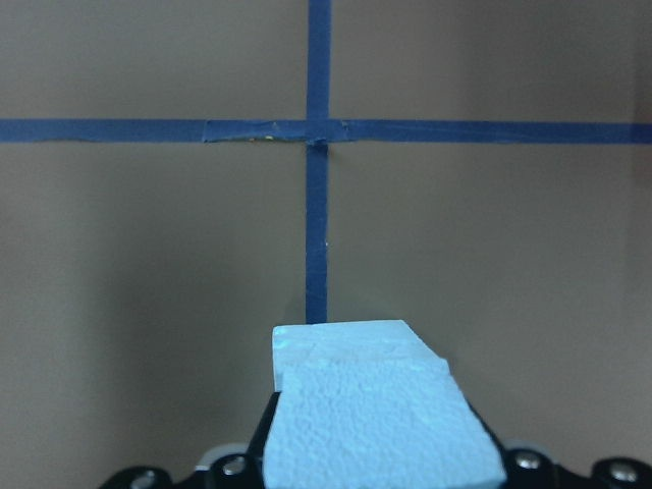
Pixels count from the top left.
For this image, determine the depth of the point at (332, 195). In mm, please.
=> 215 millimeters.
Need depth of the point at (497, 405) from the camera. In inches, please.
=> 9 inches.
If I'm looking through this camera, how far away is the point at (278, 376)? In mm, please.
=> 151 millimeters.
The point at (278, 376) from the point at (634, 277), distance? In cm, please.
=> 19 centimeters.
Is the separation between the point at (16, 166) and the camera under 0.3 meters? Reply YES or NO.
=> YES.
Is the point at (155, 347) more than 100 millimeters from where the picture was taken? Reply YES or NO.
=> YES.
